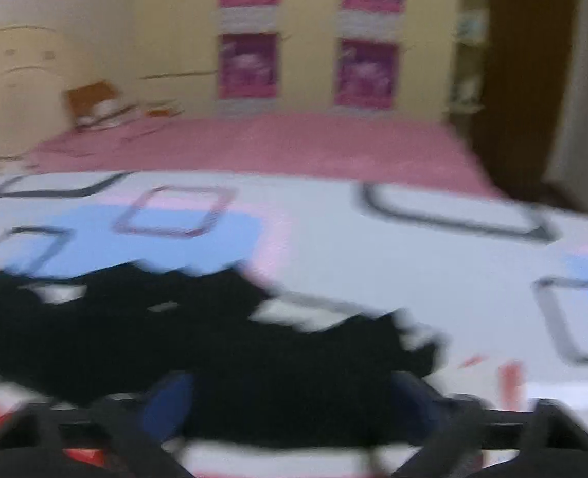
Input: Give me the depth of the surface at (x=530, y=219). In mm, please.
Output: 413mm
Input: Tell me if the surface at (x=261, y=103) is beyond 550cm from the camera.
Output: no
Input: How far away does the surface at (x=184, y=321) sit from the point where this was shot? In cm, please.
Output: 24.1cm
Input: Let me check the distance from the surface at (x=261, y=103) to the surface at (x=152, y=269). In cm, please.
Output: 226.8cm
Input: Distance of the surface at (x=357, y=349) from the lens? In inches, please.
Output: 8.6in
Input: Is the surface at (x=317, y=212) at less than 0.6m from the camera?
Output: yes
